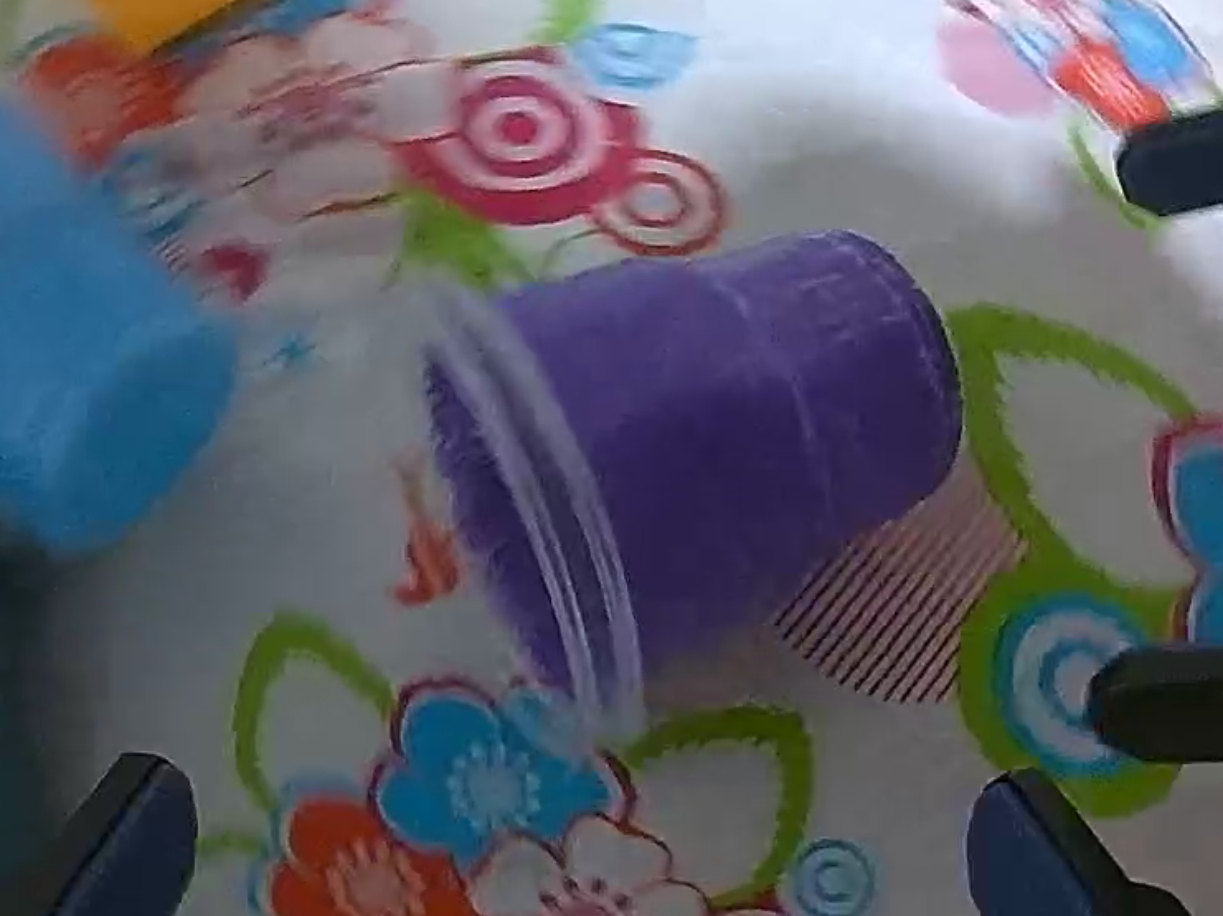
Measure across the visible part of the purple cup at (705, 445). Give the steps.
Actual span ≈ 5.6 cm
Edges: (591, 269), (800, 590)
Span in the image = √((800 - 591)² + (590 - 269)²) = 383 px
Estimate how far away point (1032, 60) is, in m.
0.24
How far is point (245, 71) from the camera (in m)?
0.24
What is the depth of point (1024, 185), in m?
0.22
